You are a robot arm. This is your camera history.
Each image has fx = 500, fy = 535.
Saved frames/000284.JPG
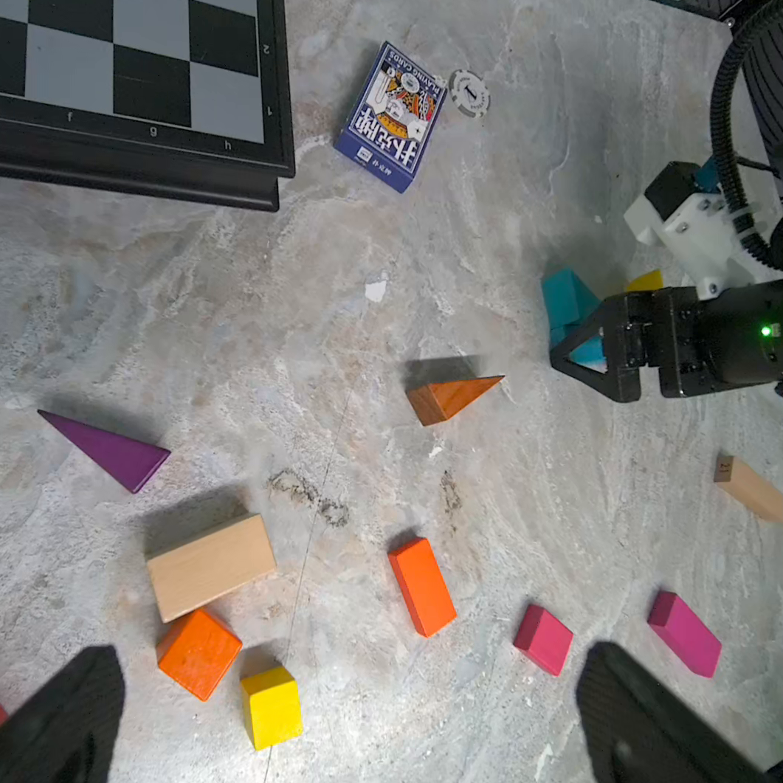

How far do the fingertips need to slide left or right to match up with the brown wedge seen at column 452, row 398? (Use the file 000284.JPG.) 6.8 cm to the right
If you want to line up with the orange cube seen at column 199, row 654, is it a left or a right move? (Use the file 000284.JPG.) left
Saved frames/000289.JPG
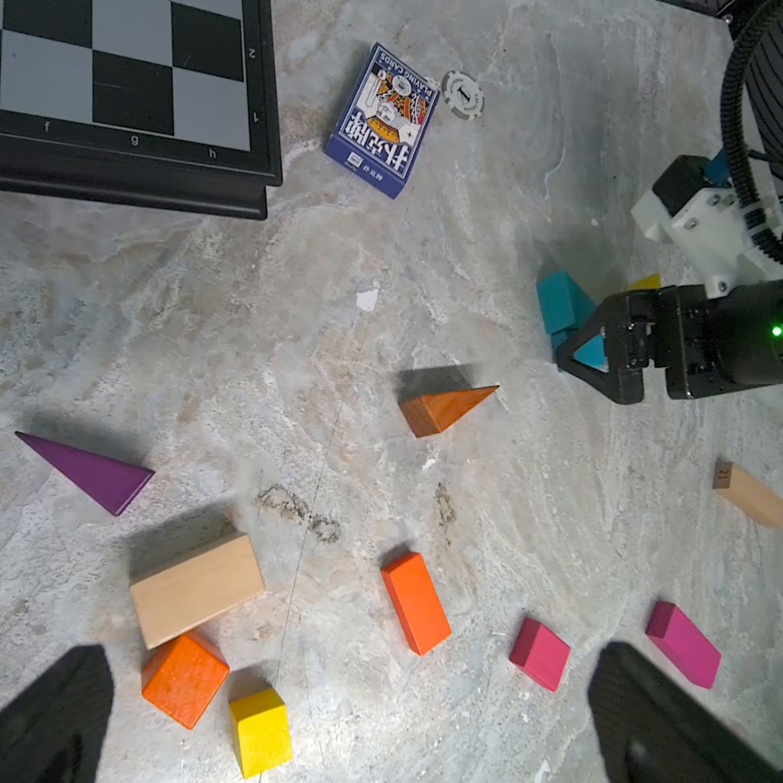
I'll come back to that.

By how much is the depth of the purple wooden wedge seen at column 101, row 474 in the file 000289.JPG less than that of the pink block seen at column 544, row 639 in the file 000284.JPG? 9.9 cm
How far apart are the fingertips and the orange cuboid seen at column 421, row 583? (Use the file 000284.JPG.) about 22.3 cm
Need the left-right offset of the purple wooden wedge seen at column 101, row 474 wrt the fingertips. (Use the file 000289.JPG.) 11.4 cm to the left
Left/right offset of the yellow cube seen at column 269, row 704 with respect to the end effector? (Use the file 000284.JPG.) 3.8 cm to the left
